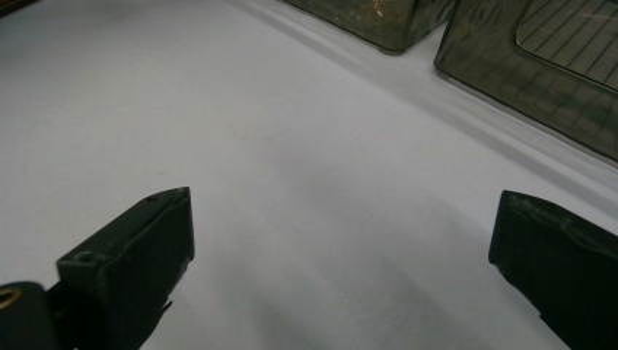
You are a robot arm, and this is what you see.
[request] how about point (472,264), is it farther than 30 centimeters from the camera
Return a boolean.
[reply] False
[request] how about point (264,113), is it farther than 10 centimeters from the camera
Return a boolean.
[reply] True
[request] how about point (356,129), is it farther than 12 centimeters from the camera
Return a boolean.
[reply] True
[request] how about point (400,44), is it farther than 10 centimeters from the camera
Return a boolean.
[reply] True
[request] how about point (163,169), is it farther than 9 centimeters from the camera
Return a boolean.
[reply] True
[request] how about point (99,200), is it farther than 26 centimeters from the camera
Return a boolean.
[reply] False
